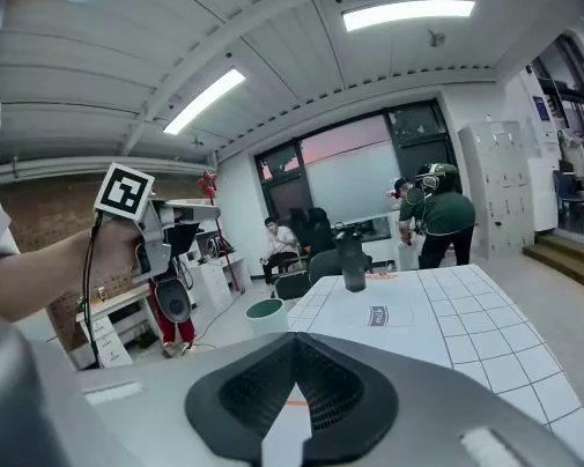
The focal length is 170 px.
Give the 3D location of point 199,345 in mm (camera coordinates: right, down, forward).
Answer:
(-1083, 1276, 1665)

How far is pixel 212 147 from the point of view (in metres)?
3.058

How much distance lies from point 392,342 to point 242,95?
2772 mm

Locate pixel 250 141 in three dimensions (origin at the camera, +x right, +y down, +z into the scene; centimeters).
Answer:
(-76.7, -169.3, 298.8)

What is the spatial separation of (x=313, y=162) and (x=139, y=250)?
3.174m

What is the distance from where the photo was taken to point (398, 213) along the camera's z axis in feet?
6.679

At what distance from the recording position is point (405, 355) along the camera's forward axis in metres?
0.235

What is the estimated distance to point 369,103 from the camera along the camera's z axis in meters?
2.194

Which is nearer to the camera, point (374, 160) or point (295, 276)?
point (295, 276)

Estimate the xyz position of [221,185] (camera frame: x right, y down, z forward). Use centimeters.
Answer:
(-147.3, -101.1, 347.3)

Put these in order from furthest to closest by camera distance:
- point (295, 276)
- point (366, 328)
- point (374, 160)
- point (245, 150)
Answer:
point (245, 150) → point (374, 160) → point (295, 276) → point (366, 328)

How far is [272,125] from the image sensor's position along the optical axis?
2777 millimetres

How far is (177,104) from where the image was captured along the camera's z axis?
1676 mm

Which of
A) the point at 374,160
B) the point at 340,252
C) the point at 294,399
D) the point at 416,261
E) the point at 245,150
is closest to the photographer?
the point at 294,399

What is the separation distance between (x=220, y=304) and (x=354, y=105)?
3.816 m

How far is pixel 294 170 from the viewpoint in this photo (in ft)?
10.395

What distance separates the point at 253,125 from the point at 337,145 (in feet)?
4.873

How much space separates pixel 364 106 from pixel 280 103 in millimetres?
1306

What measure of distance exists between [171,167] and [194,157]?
33.99 inches

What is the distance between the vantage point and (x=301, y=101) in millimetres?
2383

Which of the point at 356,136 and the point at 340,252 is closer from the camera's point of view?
the point at 340,252

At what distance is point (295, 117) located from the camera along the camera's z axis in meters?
2.611

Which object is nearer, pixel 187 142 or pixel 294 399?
pixel 294 399
